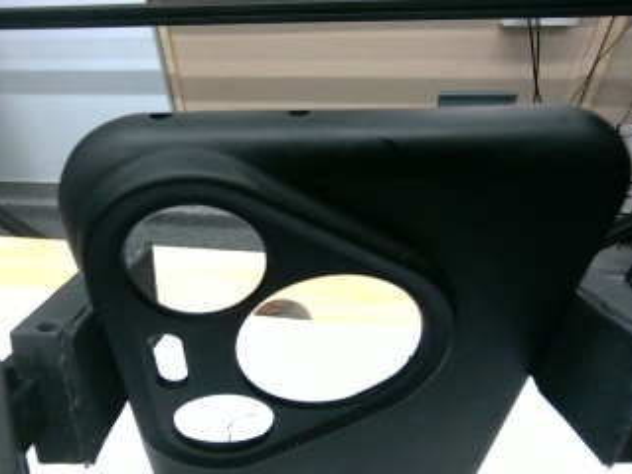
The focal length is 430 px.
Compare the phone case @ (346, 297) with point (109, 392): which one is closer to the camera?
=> point (109, 392)
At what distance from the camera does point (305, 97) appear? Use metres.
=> 1.308m
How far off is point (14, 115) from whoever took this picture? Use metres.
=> 1.382m
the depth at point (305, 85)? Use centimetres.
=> 128.3cm
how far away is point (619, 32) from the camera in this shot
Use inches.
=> 43.7in
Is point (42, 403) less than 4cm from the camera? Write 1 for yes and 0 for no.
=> 0
